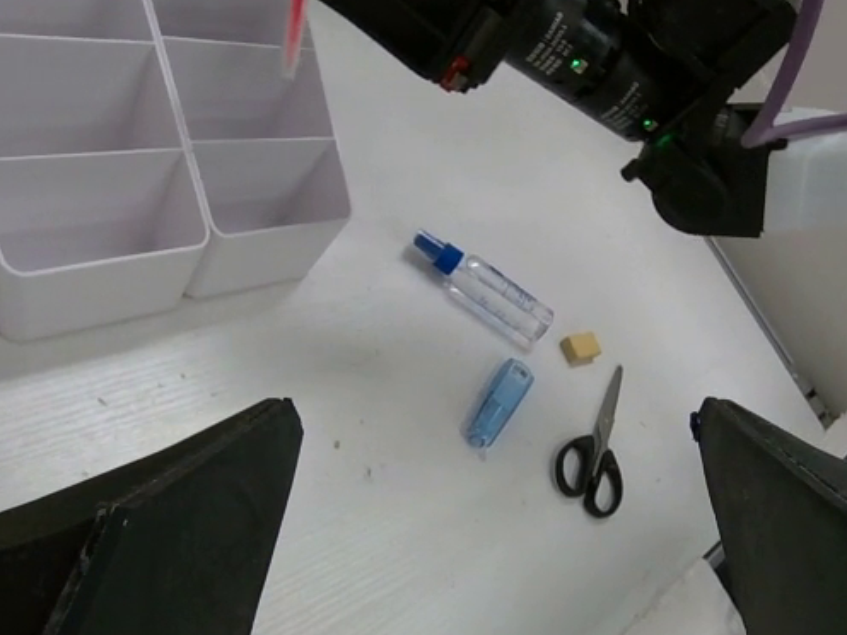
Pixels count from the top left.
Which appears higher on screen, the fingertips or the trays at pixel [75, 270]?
the trays at pixel [75, 270]
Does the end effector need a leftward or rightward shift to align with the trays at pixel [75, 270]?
left
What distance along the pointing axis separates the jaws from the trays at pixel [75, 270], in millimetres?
roughly 140 millimetres
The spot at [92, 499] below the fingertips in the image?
yes
